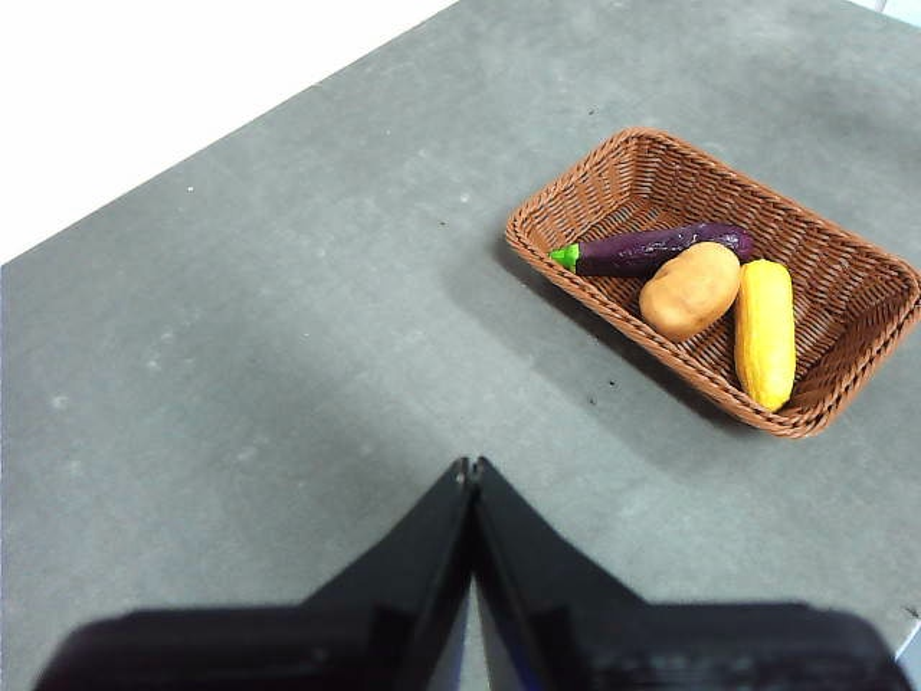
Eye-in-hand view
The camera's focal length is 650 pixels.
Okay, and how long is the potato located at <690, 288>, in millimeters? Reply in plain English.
End to end, the potato located at <690, 288> spans about 86 mm.
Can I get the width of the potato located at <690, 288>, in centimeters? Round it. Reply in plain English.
To grasp the potato located at <690, 288>, the gripper must open about 6 cm.
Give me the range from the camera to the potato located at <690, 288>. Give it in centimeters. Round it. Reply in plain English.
The z-distance from the camera to the potato located at <690, 288> is 50 cm.
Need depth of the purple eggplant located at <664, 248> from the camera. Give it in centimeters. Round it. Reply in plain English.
The z-distance from the camera to the purple eggplant located at <664, 248> is 55 cm.
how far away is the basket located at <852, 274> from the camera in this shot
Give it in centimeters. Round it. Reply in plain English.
From the viewpoint of this photo, the basket located at <852, 274> is 53 cm away.
